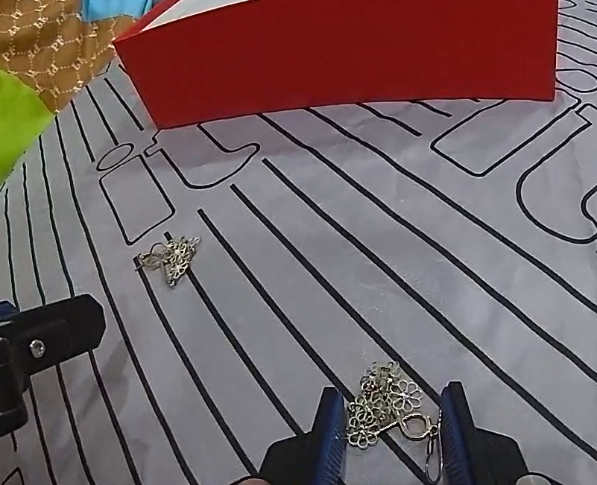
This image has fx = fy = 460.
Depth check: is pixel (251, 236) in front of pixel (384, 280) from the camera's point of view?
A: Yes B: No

B

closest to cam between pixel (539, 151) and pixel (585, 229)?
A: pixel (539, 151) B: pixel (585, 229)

B

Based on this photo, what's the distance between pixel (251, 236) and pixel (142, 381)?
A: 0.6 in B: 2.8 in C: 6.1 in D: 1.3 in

B

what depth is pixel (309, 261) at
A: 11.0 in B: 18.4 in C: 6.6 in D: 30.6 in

C

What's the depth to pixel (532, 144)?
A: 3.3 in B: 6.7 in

B

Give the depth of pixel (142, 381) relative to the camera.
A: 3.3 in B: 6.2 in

B

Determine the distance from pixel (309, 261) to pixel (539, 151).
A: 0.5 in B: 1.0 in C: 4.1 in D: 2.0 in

C

